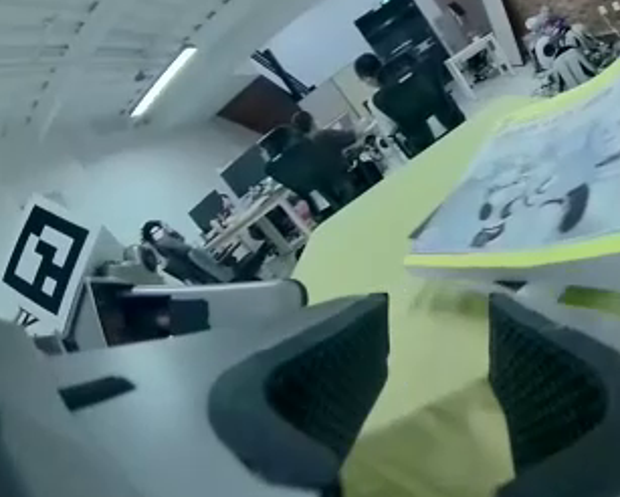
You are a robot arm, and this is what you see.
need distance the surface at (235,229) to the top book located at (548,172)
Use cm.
approximately 314.0 centimeters
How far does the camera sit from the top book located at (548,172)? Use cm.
approximately 19.0 centimeters
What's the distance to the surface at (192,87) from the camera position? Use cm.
approximately 407.5 centimeters
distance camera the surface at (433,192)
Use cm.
approximately 47.6 centimeters
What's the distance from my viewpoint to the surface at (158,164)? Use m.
approximately 4.095 meters
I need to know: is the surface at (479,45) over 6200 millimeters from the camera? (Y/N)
N
